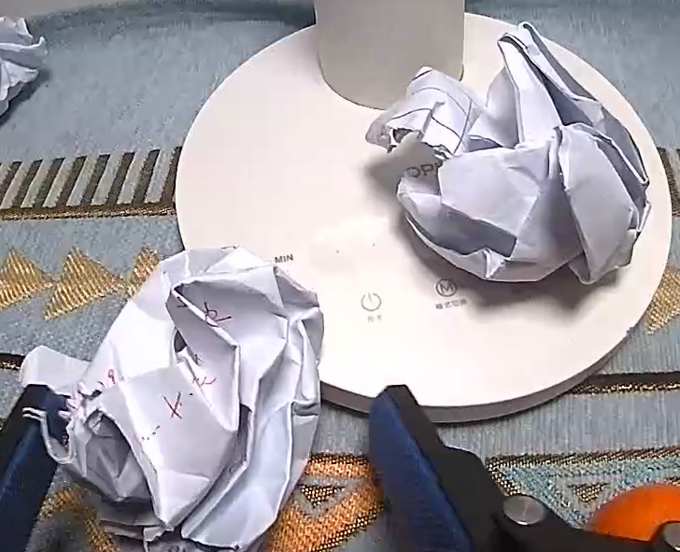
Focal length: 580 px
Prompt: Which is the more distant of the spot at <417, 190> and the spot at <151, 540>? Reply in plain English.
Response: I'd go with the spot at <417, 190>.

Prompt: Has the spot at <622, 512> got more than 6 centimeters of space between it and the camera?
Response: Yes.

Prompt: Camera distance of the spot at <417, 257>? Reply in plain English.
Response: Estimated at 15.3 centimeters.

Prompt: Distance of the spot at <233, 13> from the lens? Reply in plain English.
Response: About 23.8 centimeters.

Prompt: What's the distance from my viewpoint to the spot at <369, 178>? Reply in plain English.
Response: 16.8 centimeters from the camera.

